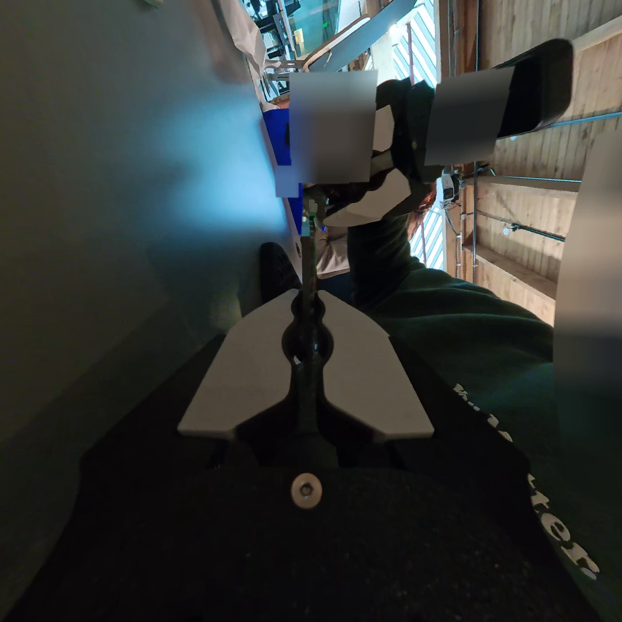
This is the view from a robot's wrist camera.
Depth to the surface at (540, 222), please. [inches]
Estimated at 131.5 in.

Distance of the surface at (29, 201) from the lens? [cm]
8.4 cm.

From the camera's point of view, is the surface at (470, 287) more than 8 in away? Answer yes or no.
yes

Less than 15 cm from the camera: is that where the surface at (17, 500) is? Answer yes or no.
yes

